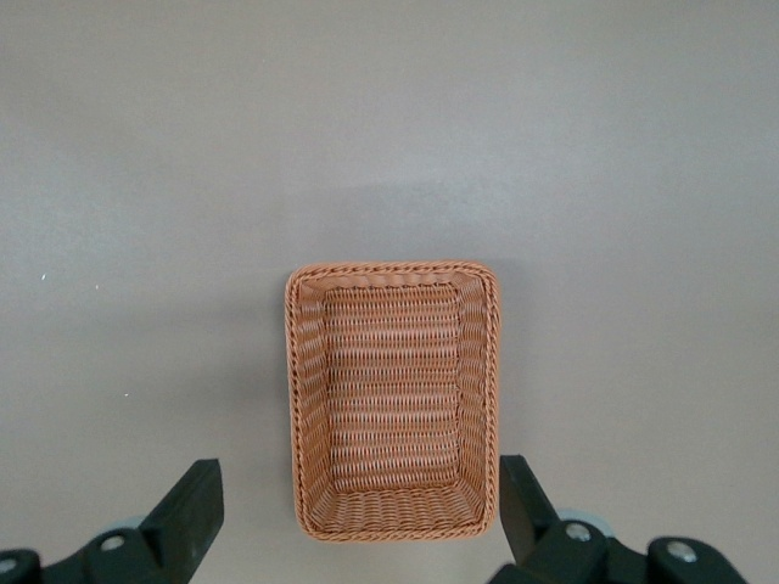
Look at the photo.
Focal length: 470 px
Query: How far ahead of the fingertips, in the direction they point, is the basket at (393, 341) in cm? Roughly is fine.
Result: 43 centimetres forward.
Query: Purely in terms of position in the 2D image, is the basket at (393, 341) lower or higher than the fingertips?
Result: Higher.
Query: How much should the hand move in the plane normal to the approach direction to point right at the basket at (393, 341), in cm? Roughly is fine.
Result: 2 centimetres right, 5 centimetres down.
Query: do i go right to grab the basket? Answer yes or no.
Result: yes
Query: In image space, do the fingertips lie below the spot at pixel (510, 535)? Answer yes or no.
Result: No.
